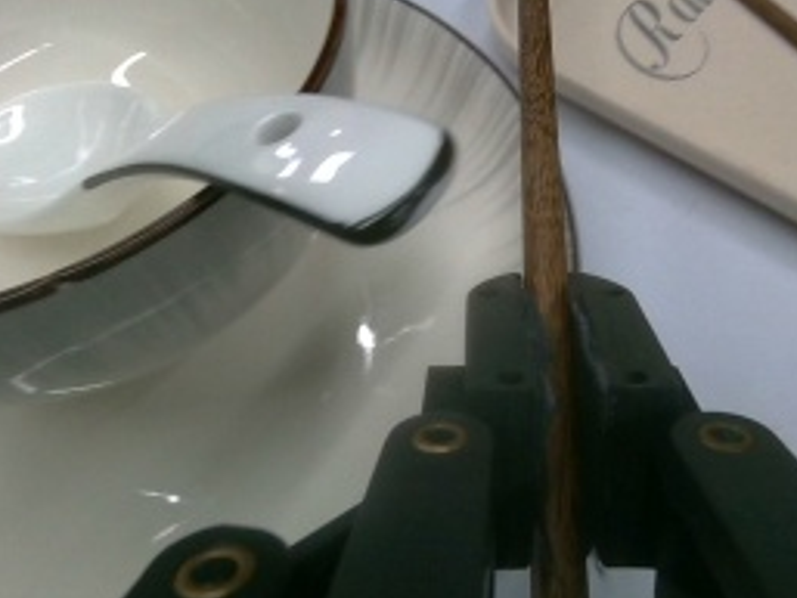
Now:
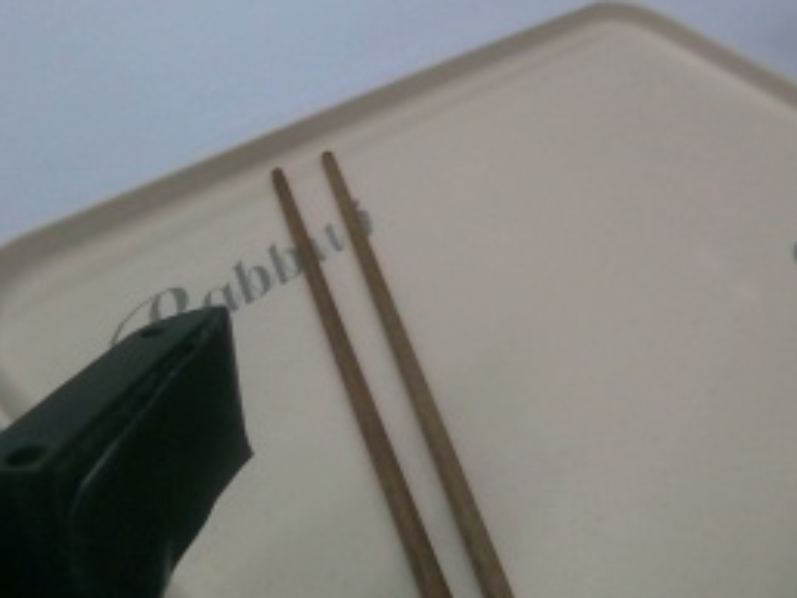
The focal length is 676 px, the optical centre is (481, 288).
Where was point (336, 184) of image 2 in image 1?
out of view
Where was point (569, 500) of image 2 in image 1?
out of view
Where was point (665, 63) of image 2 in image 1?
out of view
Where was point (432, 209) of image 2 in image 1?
out of view
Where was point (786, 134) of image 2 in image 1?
out of view
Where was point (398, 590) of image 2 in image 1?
out of view
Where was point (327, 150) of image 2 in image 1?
out of view
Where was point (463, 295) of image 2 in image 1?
out of view
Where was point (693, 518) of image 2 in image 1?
out of view
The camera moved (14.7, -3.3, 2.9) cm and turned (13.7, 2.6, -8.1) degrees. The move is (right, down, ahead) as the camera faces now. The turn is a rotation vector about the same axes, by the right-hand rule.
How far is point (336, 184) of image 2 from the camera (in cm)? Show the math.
In image 1: out of view, so can't triangulate
Depth by eye ~ 25.5 cm
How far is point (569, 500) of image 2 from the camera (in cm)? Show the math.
In image 1: out of view, so can't triangulate
Depth by eye ~ 18.8 cm
